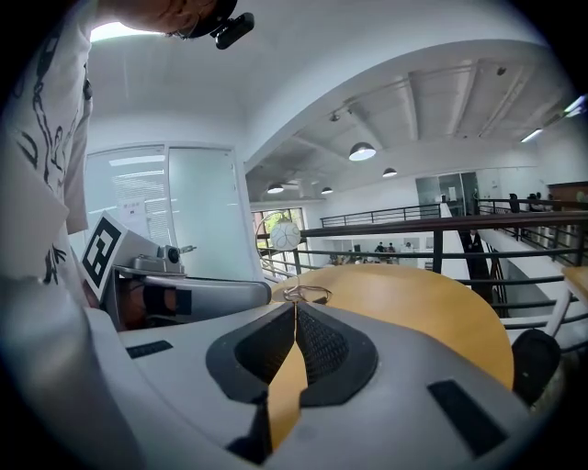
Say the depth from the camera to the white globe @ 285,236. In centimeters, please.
54.2cm
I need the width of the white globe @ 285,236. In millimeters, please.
123mm
